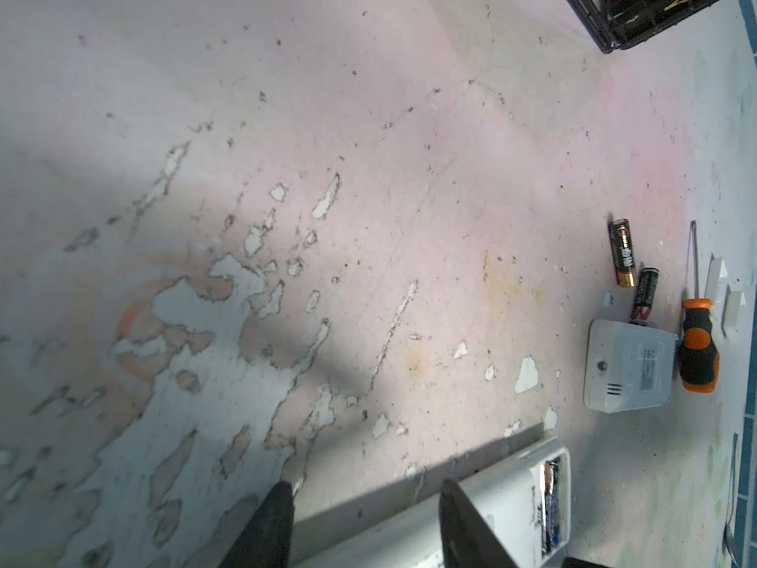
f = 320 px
Q1. If the robot grabbed at the view's centre and missed the gold-ended battery at (x=620, y=231), which way should the next attempt move, right or left?
Options: left | right
A1. right

Q2. From the camera's perspective, if the gripper moves sideways to knock the gold-ended battery at (x=620, y=231) aside, is the gripper side farthest from the gold-ended battery at (x=620, y=231) its left or right?
Options: left | right
A2. left

